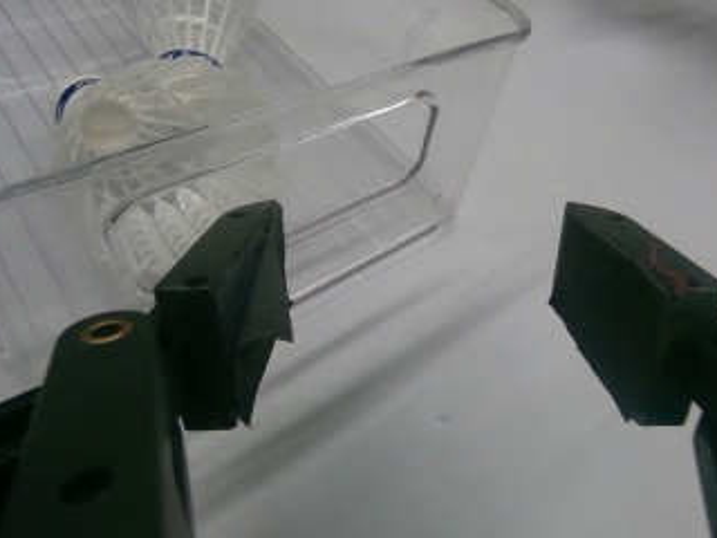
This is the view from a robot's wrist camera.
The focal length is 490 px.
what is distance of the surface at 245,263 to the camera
Close to 84 mm.

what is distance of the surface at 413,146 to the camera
Close to 217 mm.

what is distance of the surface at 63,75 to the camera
Close to 219 mm.

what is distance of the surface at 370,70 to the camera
Close to 251 mm.

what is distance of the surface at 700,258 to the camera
Close to 196 mm.

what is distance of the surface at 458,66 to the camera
Close to 123 mm.

